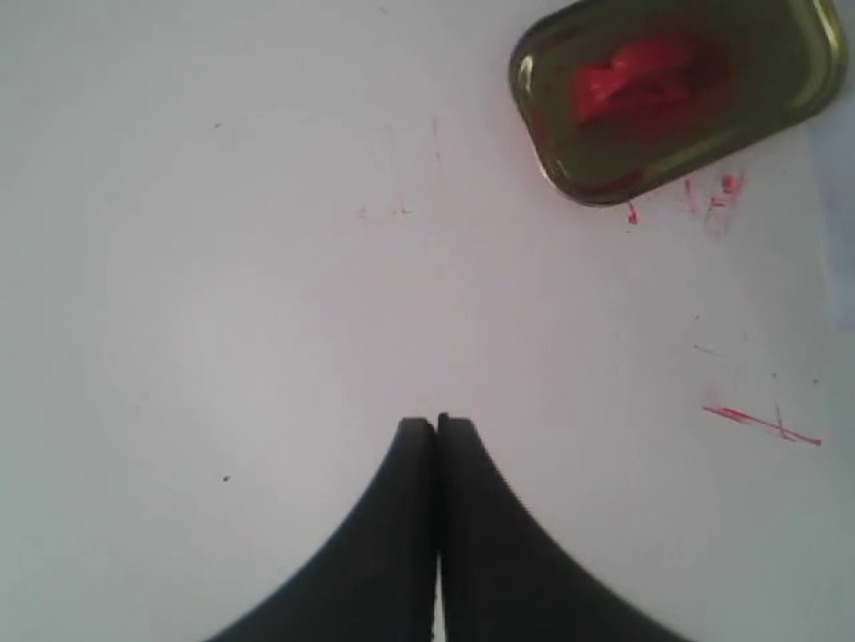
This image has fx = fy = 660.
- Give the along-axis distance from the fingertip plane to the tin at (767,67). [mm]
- Approx. 199 mm.
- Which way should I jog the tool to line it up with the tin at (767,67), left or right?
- Going by the photo, right.
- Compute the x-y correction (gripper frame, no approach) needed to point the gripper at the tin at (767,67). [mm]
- Shift 144 mm to the right and 62 mm up.
